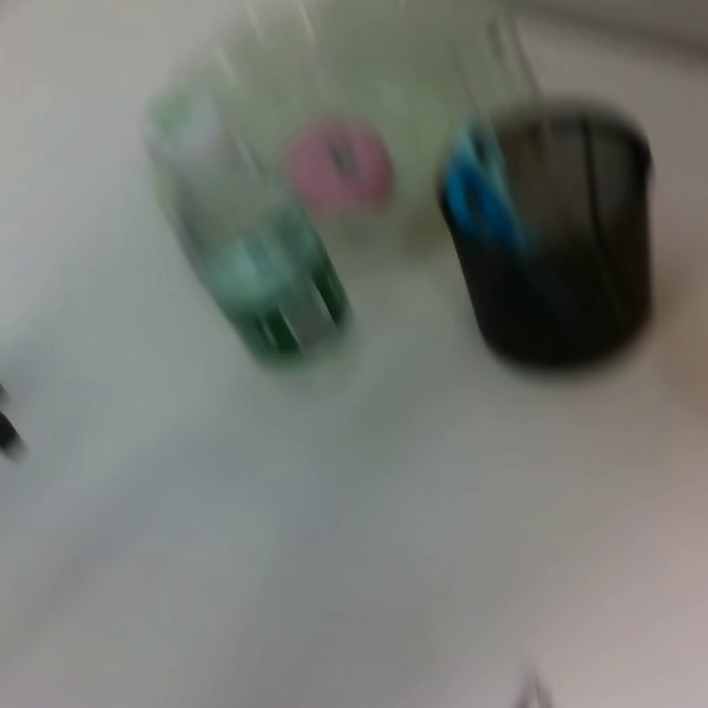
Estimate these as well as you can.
If the camera were level and pointing due south, would the pen holder at pixel (559,296) be toward the west or east?
=> west
Relative to the pen holder at pixel (559,296), is steering to the right a move away from or toward it?
=> toward
